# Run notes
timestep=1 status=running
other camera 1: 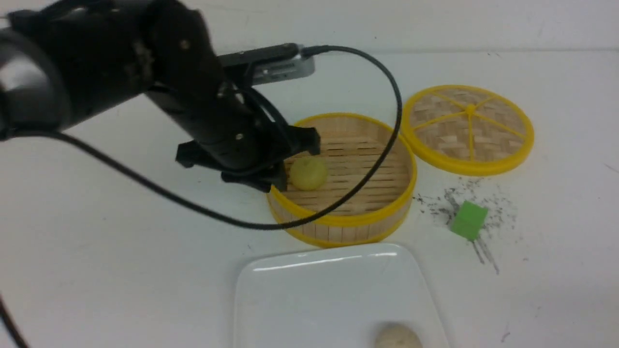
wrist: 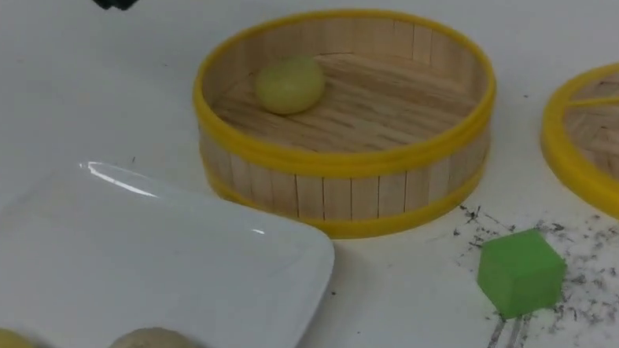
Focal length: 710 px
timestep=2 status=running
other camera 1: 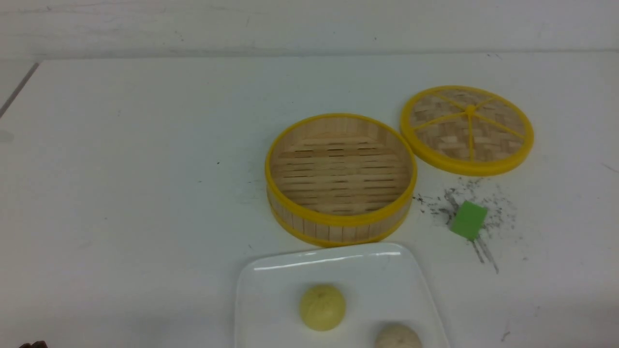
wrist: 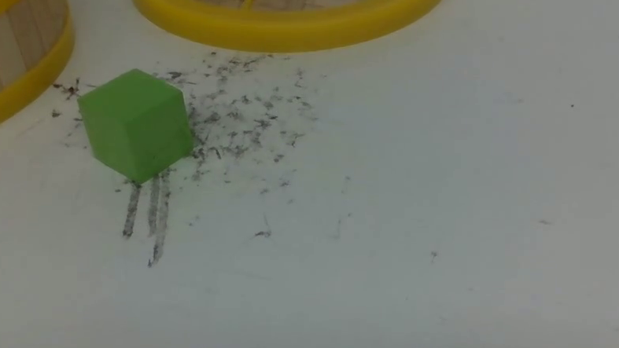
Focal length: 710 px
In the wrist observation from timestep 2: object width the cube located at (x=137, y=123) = 51 mm
